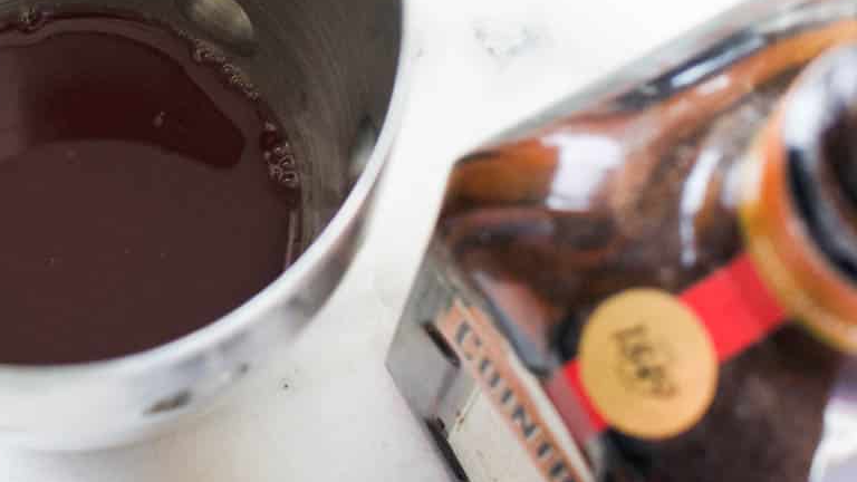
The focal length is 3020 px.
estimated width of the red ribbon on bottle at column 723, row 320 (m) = 0.01
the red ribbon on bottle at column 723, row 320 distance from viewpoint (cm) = 37
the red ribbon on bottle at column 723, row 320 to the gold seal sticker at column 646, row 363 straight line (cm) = 1
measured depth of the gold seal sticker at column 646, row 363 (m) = 0.38
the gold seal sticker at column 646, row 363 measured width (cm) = 2
